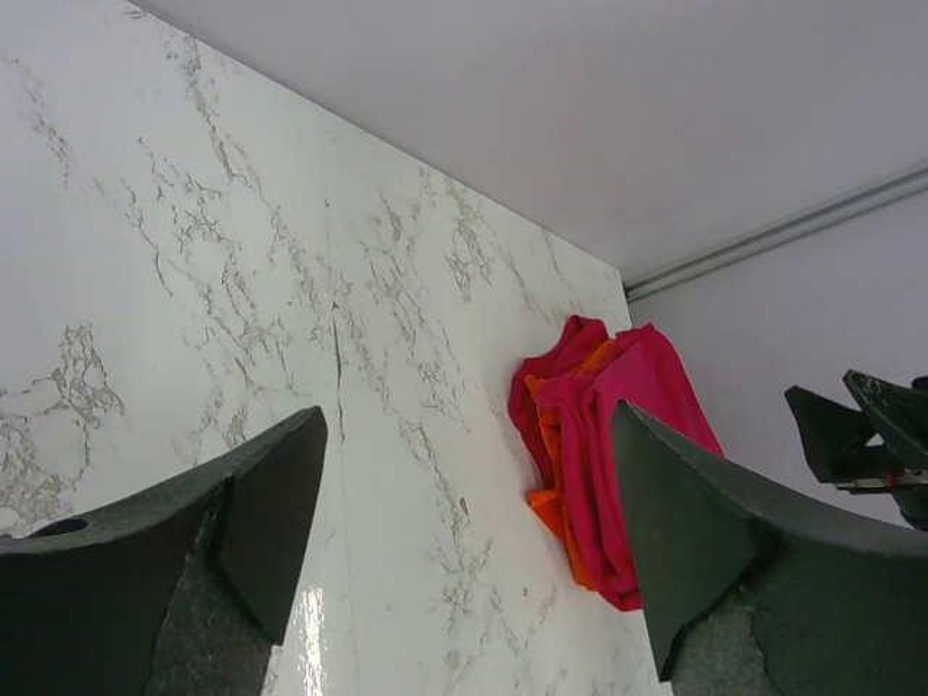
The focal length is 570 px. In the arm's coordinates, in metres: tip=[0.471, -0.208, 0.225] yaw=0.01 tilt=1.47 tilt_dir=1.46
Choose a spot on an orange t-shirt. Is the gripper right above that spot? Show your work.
Orange t-shirt: at (548, 508)
Spot straight below the gripper: (146, 540)
Offset right in the picture ≈ 0.321 m
Offset up in the picture ≈ 0.078 m
Picture right, in the arm's axes = (cos(yaw), sin(yaw)) = (cos(0.01), sin(0.01)) = (1.000, 0.010)
Picture up, in the arm's axes = (-sin(yaw), cos(yaw)) = (-0.010, 1.000)
Move = offset right × picture right + offset up × picture up = 0.321 × (1.000, 0.010) + 0.078 × (-0.010, 1.000) = (0.320, 0.081) m
New position = tip + move = (0.471, -0.208) + (0.320, 0.081) = (0.791, -0.127) m
Distance to move = √(0.320² + 0.081²) = 0.330 m
Lined up (within 0.02 m)? 0.330 ≥ 0.02, so no
